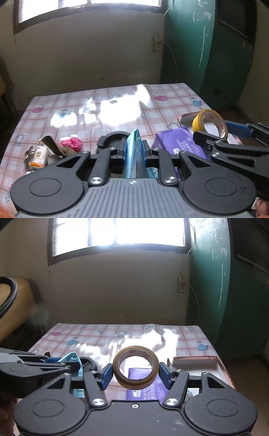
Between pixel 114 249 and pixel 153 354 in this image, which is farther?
pixel 114 249

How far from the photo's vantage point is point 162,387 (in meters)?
0.236

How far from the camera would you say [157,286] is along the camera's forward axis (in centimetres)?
102.7

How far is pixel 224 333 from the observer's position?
631 millimetres

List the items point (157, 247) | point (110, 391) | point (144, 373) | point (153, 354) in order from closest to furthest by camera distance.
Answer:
point (153, 354) → point (144, 373) → point (110, 391) → point (157, 247)

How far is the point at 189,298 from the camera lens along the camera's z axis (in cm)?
103.6

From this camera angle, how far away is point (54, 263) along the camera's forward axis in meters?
0.842

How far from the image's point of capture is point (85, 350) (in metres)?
0.457

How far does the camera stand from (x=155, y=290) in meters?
1.047

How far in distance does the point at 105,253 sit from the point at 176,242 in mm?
650

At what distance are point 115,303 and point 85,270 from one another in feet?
1.351

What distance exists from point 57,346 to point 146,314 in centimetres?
86.0

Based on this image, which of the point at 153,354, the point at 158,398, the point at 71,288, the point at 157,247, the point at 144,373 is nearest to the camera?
the point at 153,354

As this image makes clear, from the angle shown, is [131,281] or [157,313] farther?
[157,313]

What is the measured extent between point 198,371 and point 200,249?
874 mm

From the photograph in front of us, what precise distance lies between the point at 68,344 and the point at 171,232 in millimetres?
1198

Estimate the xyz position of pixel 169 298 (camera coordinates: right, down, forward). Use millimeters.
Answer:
(309, -343, 1081)

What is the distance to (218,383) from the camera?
6.8 centimetres

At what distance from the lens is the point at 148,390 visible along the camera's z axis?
0.748ft

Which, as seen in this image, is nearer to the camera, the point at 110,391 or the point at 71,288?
the point at 110,391

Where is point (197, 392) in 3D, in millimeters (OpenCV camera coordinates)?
(161, 149, 274)

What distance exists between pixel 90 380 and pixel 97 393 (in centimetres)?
1.8

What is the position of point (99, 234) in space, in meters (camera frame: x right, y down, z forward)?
(-0.323, -0.902, 0.797)
